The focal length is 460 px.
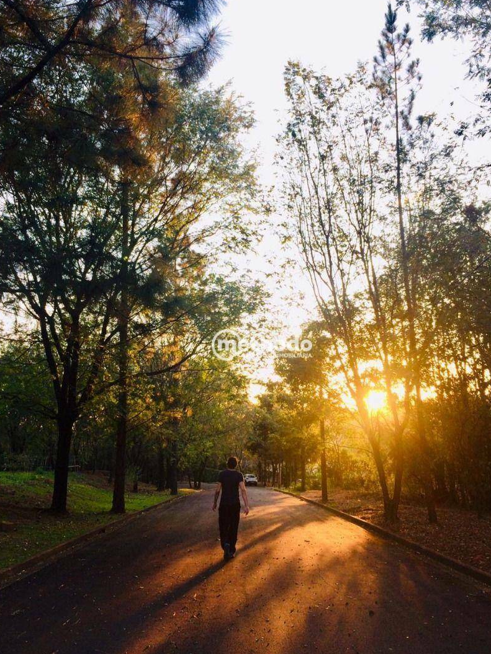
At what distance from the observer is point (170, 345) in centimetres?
1306

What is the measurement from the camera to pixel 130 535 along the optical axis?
1199 cm

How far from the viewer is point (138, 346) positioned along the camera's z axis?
45.0ft

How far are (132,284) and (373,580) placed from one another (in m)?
6.20

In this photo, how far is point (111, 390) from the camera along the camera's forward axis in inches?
572

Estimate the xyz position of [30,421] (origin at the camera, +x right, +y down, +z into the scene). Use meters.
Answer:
(-7.52, 3.32, 16.10)

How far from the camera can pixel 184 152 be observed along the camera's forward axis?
43.2 ft

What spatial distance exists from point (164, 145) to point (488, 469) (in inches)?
545

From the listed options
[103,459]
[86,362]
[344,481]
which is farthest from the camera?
[103,459]

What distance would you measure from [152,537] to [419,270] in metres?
9.54

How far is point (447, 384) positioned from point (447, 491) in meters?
5.03

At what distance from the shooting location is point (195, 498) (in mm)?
29289

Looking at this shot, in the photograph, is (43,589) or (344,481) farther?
(344,481)

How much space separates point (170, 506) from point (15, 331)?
44.8 ft

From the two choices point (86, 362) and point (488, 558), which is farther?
point (86, 362)

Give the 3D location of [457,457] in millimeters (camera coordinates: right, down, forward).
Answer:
(7035, 4340, 15309)

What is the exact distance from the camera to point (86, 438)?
87.6 ft

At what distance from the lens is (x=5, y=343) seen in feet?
53.0

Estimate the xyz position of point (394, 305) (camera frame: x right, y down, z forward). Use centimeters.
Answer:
(442, -63, 1368)

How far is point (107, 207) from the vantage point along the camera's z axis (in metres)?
10.1

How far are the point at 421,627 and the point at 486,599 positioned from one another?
6.63 feet

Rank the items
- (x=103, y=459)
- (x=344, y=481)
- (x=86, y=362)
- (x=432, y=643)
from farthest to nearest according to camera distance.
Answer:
(x=103, y=459) > (x=344, y=481) > (x=86, y=362) > (x=432, y=643)
